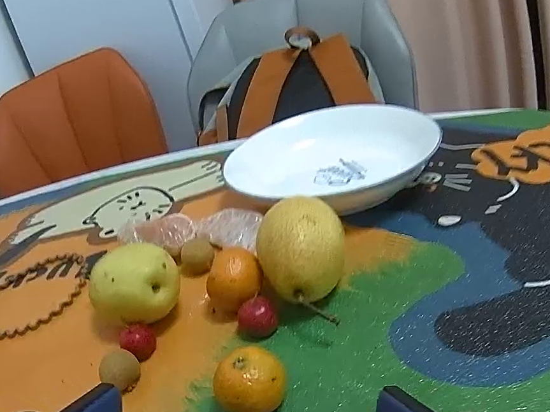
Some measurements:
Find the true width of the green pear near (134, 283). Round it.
7 centimeters
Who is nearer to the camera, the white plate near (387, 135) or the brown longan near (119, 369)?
the brown longan
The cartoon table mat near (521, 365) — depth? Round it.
22 centimeters
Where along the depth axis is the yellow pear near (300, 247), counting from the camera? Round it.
29 centimeters
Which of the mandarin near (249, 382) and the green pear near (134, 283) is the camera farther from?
the green pear
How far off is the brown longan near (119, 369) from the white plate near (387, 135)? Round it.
34 centimeters
